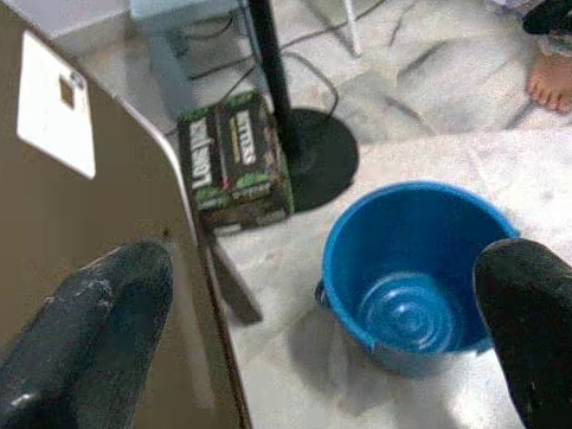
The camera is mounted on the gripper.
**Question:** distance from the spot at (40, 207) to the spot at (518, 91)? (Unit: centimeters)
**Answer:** 109.5 cm

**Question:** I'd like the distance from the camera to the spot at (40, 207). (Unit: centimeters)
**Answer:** 23.7 cm

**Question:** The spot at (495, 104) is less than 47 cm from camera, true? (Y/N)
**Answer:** N

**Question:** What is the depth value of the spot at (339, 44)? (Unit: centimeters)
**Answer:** 125.0 cm

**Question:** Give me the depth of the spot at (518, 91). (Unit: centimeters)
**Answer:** 108.5 cm

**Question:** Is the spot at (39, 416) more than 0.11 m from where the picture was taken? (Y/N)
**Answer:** N

